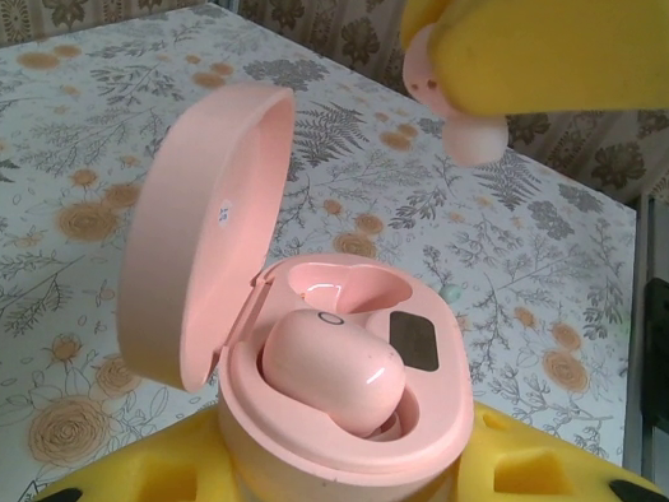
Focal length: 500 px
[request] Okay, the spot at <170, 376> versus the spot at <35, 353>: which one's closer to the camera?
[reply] spot at <170, 376>
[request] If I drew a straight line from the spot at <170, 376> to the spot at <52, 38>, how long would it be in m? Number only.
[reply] 0.651
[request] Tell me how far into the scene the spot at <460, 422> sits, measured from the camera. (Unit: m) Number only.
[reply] 0.070
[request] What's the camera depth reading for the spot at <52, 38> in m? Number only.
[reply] 0.577
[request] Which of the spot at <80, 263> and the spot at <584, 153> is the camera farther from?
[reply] spot at <584, 153>
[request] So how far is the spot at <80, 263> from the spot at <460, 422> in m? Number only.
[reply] 0.350
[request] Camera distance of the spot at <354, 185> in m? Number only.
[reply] 0.519
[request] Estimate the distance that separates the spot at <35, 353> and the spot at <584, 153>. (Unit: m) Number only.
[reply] 0.698
